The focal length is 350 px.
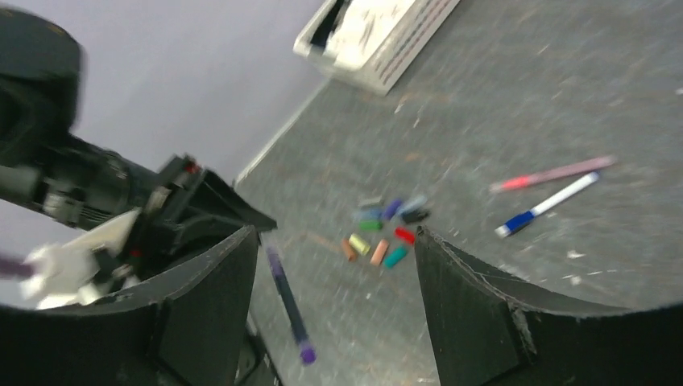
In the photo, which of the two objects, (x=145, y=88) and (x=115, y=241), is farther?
(x=145, y=88)

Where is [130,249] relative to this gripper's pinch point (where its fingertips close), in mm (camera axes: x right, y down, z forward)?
(-126, 17, 61)

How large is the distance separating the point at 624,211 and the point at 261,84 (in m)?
0.603

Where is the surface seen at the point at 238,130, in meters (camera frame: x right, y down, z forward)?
(-0.207, -0.130, 0.714)

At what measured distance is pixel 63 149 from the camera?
0.224m

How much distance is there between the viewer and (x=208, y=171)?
0.977ft

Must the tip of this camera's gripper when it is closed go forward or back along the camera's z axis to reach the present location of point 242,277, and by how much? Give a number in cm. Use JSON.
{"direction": "back", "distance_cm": 2.4}

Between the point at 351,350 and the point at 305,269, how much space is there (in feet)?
0.447

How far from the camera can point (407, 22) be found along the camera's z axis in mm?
522

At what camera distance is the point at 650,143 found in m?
0.347

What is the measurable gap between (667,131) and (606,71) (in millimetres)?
100

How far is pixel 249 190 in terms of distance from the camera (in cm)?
66.8

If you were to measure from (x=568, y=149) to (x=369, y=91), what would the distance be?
1.075 ft

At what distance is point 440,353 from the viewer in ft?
0.374

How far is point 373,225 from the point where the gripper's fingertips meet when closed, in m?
0.329

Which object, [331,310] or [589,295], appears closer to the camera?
[589,295]

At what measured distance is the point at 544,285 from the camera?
1.123ft

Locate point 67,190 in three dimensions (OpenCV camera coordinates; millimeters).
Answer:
(-179, -2, 227)

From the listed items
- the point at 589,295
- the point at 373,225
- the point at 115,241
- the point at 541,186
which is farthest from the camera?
the point at 373,225

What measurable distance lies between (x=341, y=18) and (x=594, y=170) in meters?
0.470

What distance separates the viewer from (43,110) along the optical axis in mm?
197

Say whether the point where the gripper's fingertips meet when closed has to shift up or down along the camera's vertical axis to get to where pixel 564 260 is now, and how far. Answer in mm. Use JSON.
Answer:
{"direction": "down", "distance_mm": 49}

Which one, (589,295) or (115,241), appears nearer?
(115,241)

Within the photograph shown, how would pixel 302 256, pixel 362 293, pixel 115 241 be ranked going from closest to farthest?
pixel 115 241 < pixel 362 293 < pixel 302 256

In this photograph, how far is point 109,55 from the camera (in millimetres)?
532

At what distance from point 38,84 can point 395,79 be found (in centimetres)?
47.7

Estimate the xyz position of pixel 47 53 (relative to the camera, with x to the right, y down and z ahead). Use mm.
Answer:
(-156, -75, 184)
